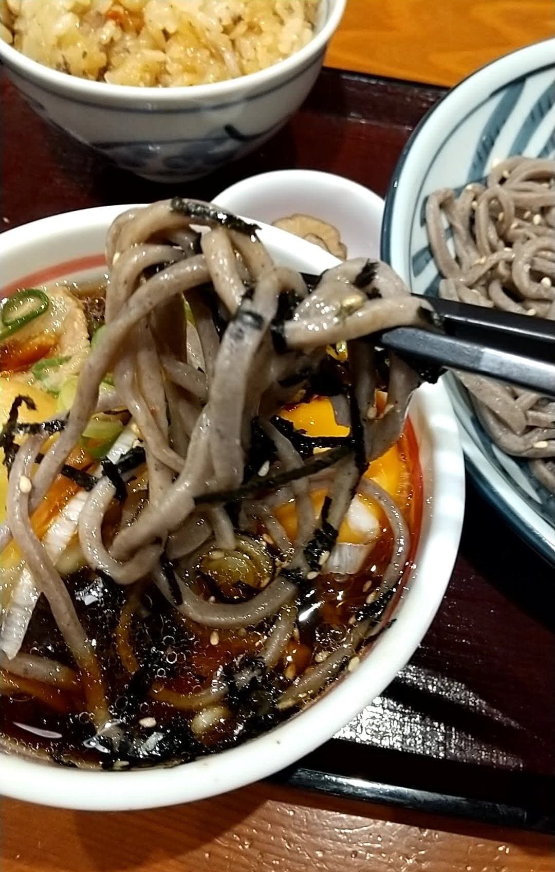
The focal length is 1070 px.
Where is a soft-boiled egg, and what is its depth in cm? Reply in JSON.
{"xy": [361, 507], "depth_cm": 30.1}
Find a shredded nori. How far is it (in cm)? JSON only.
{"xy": [278, 478], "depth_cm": 25.9}
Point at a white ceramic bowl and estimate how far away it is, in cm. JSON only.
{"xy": [314, 202], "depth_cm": 39.4}
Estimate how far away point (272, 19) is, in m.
0.37
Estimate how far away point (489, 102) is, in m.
0.40
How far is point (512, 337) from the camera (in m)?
0.24
